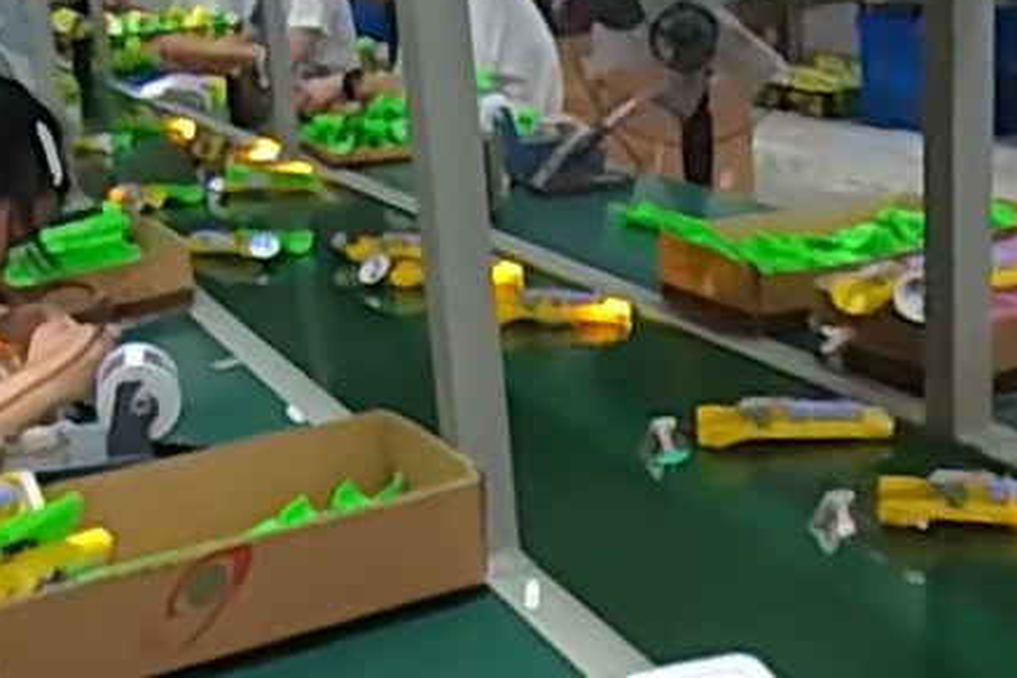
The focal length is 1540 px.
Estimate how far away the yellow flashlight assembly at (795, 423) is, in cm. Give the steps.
Edges: (693, 427), (891, 415)
True span ≈ 17.4 cm
Apparent span = √((891 − 693)² + (427 − 415)²) = 198 px
Depth = focal length × true span ÷ apparent span = 1540 × 17.4 ÷ 198 = 135.3 cm
